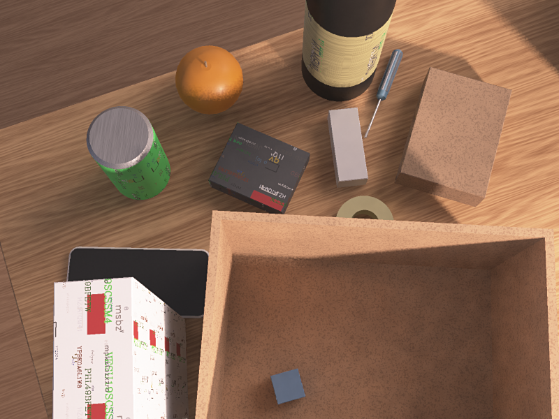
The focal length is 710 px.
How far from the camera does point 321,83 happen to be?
80.6cm

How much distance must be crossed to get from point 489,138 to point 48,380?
21.41 inches

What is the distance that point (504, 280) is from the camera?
73.4 cm

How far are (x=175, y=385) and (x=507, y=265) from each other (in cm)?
35.1

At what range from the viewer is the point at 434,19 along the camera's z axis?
2.843 ft

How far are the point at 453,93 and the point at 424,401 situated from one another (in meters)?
0.338

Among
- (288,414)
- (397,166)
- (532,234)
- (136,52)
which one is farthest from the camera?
(136,52)

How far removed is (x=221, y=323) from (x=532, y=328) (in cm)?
29.0

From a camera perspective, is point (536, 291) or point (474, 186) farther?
point (474, 186)

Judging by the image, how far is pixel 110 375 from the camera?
0.480 meters

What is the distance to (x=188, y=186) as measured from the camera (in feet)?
2.668

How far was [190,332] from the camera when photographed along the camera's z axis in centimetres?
77.2

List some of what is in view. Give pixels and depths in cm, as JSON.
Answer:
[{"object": "screwdriver", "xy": [386, 81], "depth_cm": 83.2}, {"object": "can", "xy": [128, 152], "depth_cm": 69.5}, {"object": "block", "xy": [287, 386], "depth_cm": 72.6}]

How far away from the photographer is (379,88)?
833 mm

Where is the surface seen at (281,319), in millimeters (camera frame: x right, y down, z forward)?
(2, 119, 772)

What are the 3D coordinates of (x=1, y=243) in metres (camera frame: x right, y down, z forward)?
(-0.311, 0.038, 0.797)

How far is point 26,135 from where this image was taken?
2.720 ft

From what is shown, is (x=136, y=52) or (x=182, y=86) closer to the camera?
(x=182, y=86)
